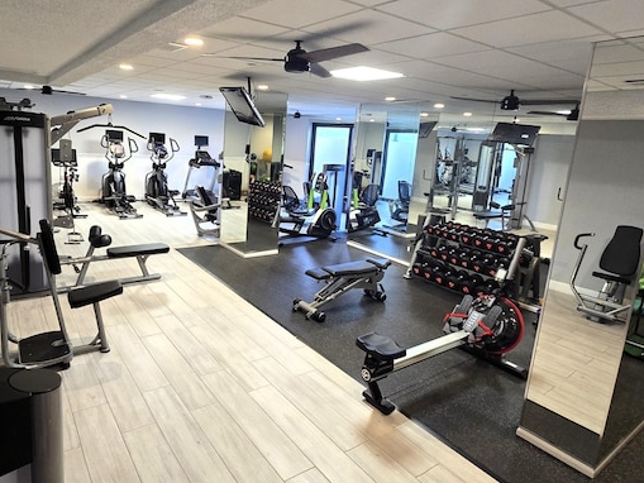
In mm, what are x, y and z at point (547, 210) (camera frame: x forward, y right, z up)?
(8431, 4514, 639)

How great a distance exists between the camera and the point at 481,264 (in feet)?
15.1

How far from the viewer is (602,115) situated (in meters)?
2.15

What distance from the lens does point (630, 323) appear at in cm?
218

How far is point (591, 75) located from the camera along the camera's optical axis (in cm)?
218

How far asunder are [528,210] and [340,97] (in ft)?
15.9

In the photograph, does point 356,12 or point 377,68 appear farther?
point 377,68

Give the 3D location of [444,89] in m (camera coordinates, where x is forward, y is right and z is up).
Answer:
(4.32, 1.29, 1.61)

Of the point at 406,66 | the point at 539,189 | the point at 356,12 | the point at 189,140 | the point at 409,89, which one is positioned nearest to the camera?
the point at 356,12

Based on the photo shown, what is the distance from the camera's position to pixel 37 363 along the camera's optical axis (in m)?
2.66

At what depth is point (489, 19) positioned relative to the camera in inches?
78.5

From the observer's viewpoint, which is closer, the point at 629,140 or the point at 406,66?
the point at 629,140

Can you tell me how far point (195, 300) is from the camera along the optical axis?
404 cm

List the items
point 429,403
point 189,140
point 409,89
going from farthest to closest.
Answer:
point 189,140, point 409,89, point 429,403

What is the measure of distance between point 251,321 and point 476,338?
186 cm

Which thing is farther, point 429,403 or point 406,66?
point 406,66

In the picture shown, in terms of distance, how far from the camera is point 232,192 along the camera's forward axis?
6.15 m

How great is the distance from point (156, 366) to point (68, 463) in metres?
0.91

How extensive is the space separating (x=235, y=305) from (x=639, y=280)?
3103 mm

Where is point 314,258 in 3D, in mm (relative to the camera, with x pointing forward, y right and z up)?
(5940, -117, -237)

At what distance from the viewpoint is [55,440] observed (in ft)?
2.60

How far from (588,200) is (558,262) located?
0.39 m

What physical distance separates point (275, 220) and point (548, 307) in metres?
4.64
